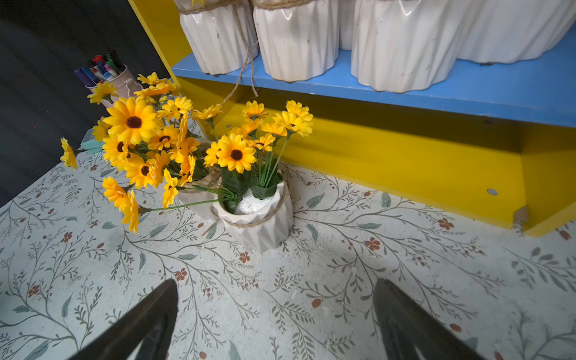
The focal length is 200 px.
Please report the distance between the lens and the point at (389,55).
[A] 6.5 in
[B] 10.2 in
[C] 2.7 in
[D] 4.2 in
A
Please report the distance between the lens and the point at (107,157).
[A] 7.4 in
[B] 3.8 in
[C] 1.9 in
A
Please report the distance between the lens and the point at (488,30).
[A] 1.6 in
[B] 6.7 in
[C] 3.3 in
B
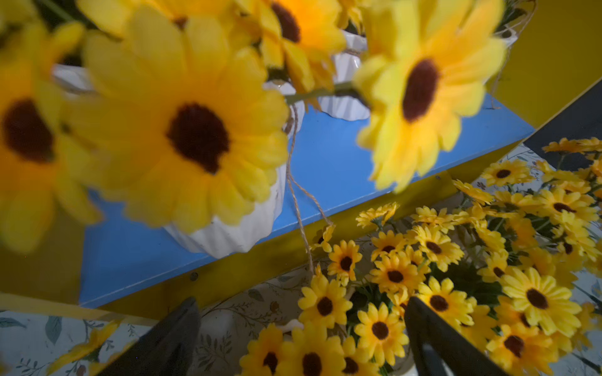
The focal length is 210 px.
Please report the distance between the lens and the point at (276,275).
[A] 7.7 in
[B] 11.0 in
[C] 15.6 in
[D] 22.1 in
B
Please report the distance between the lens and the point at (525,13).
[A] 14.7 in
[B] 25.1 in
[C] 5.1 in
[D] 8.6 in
D
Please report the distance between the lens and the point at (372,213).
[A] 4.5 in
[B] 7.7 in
B
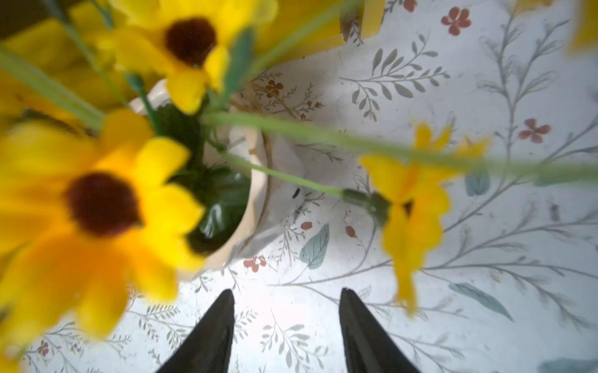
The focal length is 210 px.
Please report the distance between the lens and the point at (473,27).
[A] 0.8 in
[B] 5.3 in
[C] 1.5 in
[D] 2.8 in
B
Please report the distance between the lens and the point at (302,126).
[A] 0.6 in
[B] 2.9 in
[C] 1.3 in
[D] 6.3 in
D
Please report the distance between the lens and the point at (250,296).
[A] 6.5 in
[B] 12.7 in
A
